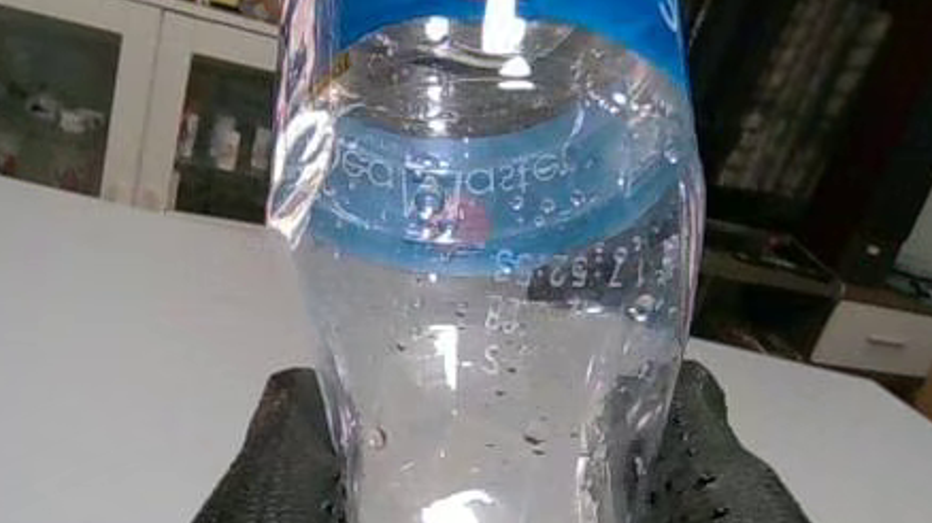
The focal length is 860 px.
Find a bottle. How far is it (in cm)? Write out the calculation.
Location: (486, 196)
Endpoints: (322, 350), (681, 350)
Span in the image = 681 - 322 = 359 px
True span ~ 3.6 cm
Depth = focal length * true span / span in the image = 860 * 3.6 / 359 = 8.6 cm
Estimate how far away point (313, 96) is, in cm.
9.2
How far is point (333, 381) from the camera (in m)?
0.087
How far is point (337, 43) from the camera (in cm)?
9.1
